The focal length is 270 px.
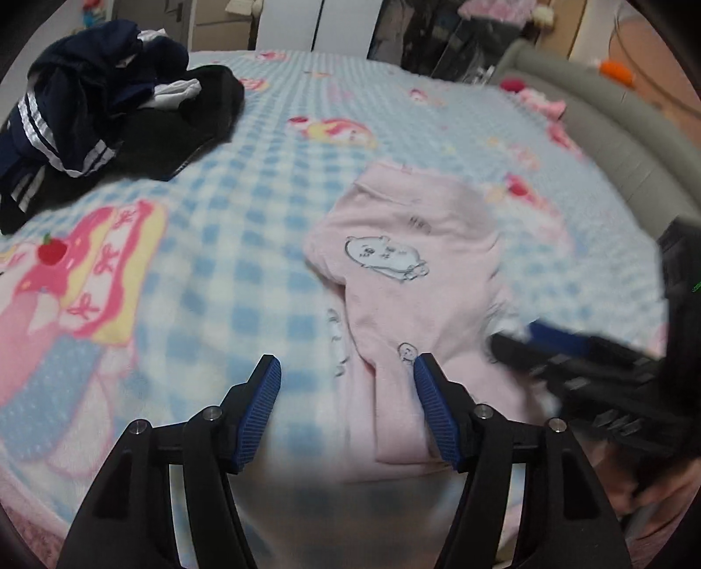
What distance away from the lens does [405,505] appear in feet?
0.278

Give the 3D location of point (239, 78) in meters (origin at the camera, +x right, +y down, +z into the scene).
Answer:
(-0.258, -0.528, 0.479)

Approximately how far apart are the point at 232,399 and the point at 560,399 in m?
0.128

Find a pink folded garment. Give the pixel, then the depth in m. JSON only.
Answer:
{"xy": [407, 244], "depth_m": 0.152}

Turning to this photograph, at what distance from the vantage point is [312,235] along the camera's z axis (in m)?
0.157

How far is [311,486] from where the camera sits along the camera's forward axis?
0.085 metres

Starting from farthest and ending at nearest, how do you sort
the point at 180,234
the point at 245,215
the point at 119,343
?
the point at 245,215 > the point at 180,234 > the point at 119,343

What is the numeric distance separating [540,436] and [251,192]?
8.67 inches

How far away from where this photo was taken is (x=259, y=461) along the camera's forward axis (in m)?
0.087

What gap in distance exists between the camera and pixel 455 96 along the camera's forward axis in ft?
2.397

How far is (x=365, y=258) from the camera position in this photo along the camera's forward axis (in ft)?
0.474

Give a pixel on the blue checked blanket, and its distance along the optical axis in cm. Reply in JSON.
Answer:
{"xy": [246, 244], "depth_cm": 15.5}

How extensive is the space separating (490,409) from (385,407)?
4.2cm

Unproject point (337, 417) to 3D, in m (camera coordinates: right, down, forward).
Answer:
(-0.003, 0.052, 0.103)

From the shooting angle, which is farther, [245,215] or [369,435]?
[245,215]

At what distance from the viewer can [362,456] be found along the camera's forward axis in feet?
0.309

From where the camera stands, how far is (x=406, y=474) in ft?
0.301

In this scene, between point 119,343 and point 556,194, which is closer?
point 119,343

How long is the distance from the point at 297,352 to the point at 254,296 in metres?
0.038
